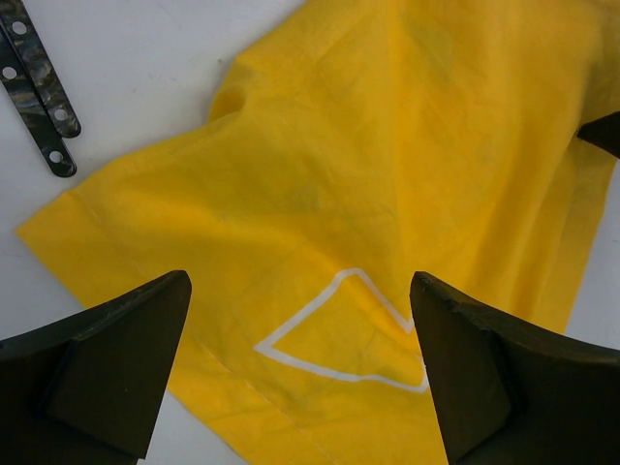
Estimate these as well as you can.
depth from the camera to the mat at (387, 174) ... 25.4 centimeters.
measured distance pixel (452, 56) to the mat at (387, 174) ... 11.3 centimeters.
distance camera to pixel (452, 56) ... 28.3 centimeters.
